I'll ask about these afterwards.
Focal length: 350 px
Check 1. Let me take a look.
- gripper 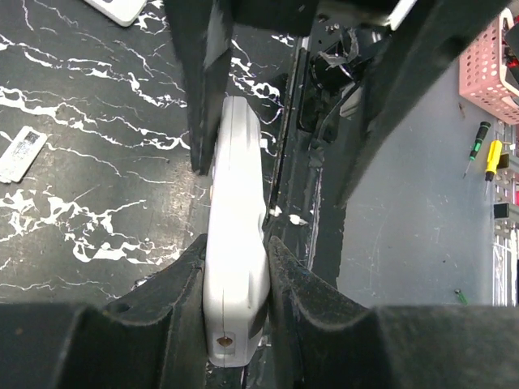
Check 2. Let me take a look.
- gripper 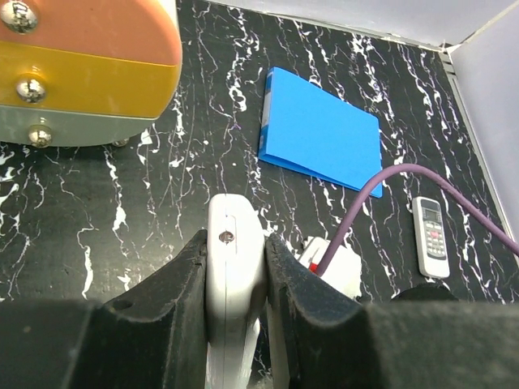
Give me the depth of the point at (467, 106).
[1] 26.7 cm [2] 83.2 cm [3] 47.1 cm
[2]

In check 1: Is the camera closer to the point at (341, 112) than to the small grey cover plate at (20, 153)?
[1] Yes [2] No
[2]

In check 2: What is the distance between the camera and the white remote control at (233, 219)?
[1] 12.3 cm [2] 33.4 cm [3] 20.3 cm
[1]

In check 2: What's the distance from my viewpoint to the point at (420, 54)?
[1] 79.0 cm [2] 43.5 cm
[1]

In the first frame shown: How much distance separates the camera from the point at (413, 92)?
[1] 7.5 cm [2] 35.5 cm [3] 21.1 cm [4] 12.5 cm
[4]

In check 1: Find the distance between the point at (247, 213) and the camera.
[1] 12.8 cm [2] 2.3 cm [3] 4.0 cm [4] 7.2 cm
[1]

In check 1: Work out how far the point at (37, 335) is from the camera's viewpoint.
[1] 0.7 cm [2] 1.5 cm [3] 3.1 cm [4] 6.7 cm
[3]

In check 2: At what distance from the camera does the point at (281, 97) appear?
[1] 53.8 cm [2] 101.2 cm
[1]

